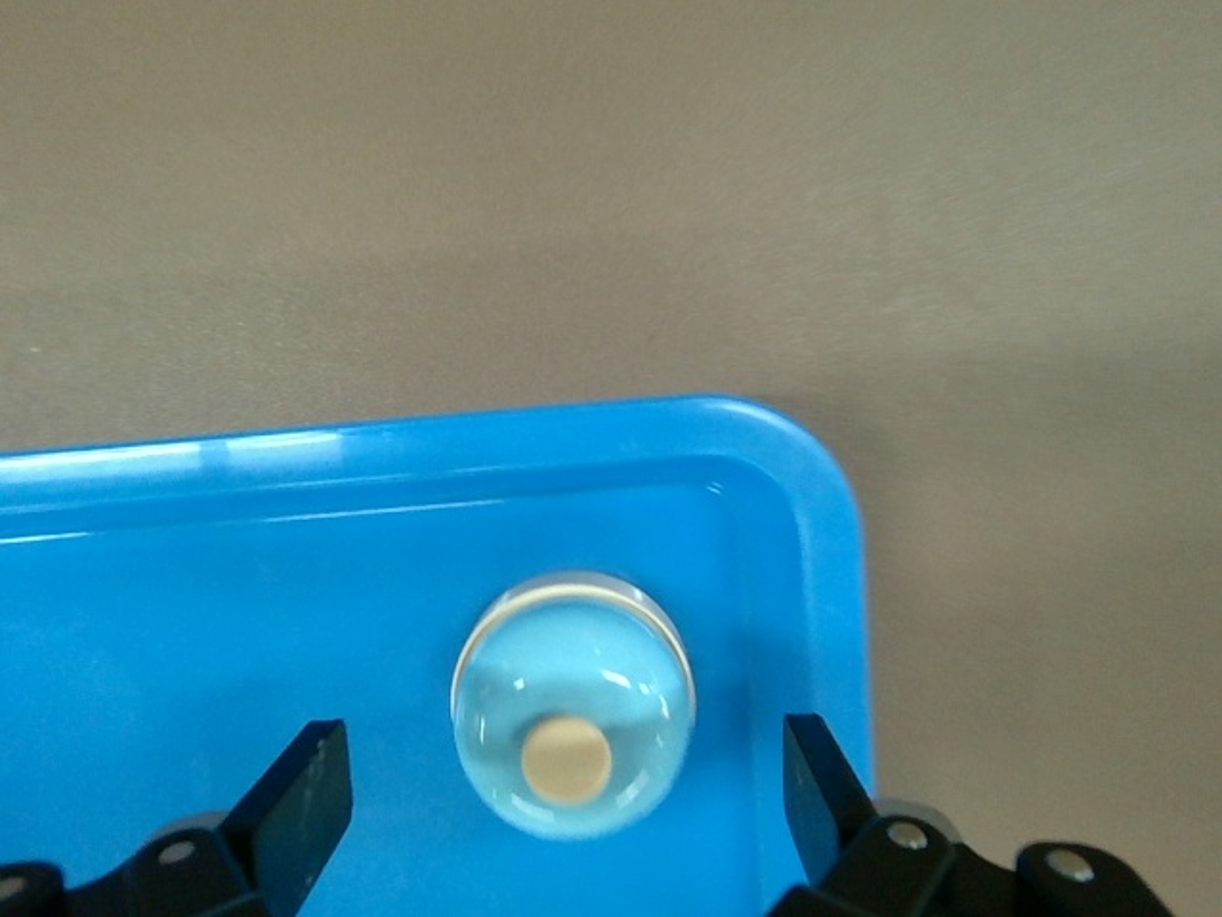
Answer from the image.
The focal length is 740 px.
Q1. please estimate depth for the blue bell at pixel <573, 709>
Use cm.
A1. About 16.3 cm.

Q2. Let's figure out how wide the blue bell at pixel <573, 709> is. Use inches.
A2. Roughly 2.3 in.

